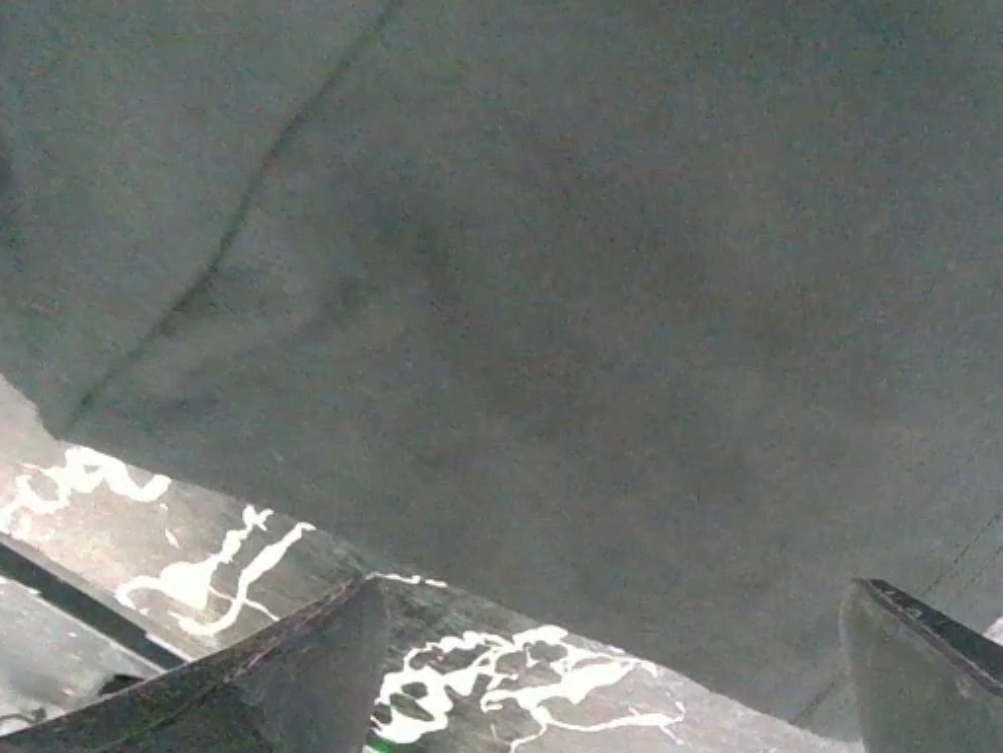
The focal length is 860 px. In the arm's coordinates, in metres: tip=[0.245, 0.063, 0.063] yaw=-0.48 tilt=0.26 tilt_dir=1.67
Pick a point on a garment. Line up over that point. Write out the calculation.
Garment: at (688, 310)
Where the gripper would land: (642, 439)
Gap right in the picture ~ 0.008 m
Gap up in the picture ~ 0.031 m
Picture right, in the arm's axes = (cos(yaw), sin(yaw)) = (cos(-0.48), sin(-0.48)) = (0.887, -0.462)
Picture up, in the arm's axes = (-sin(yaw), cos(yaw)) = (0.462, 0.887)
Move = gap right * picture right + gap up * picture up = 0.008 * (0.887, -0.462) + 0.031 * (0.462, 0.887) = (0.021, 0.024) m
New position = tip + move = (0.245, 0.063) + (0.021, 0.024) = (0.266, 0.087) m
Distance to move = sqrt(0.021**2 + 0.024**2) = 0.032 m
Lined up before the move (within 0.02 m)? 0.032 >= 0.02, so no
